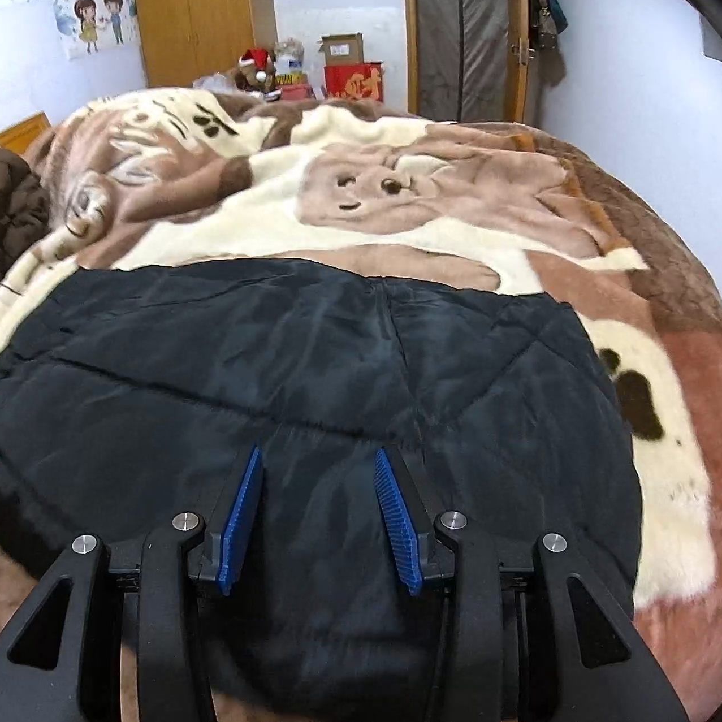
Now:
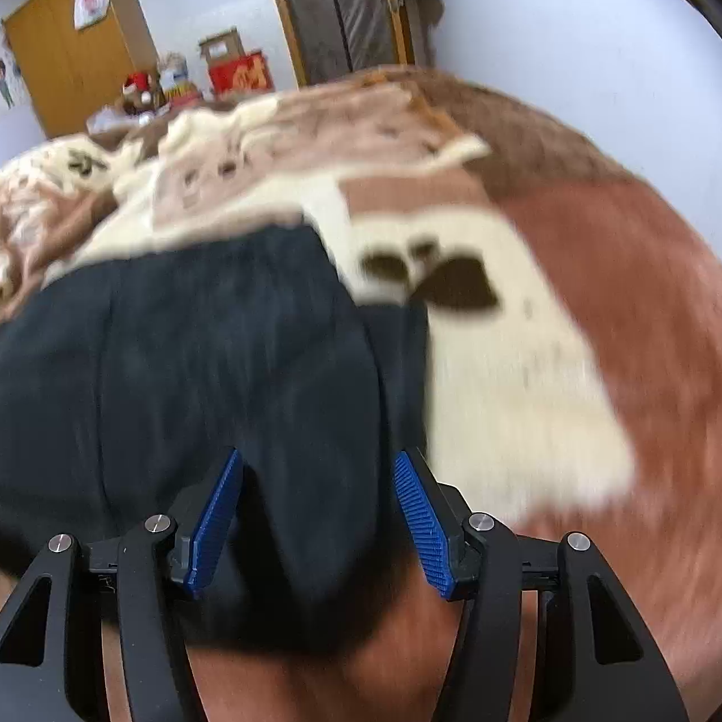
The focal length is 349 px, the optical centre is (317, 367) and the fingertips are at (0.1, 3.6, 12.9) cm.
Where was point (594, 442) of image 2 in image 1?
[699, 552]
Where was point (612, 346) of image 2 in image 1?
[719, 483]
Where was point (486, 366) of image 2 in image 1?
[650, 483]
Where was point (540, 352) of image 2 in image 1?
[681, 479]
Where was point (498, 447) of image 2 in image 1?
[654, 550]
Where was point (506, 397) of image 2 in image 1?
[660, 511]
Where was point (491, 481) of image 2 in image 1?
[642, 575]
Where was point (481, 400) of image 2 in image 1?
[646, 511]
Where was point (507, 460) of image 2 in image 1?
[654, 560]
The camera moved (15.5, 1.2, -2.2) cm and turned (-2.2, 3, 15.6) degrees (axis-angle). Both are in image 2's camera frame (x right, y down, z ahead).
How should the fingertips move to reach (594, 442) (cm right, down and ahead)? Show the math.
Match in image 1: (699, 552)
Lens distortion: too large to triangulate
Estimated depth ≈ 14.5 cm
Right of the camera ≈ 15.5 cm
Down from the camera ≈ 4.2 cm
Offset = (right, down, depth) − fingertips = (15.5, 4.2, 14.5) − (0.1, 3.6, 12.9) = (15.4, 0.6, 1.6) cm
Between the fingers? no
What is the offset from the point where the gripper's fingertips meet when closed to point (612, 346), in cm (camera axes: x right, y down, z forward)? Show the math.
Match in image 1: (719, 483)
Lens distortion: too large to triangulate
Estimated depth ≈ 16.1 cm
Right of the camera ≈ 18.7 cm
Down from the camera ≈ -1.3 cm
Offset = (right, down, depth) − fingertips = (18.7, -1.3, 16.1) − (0.1, 3.6, 12.9) = (18.6, -4.9, 3.2) cm
Between the fingers? no
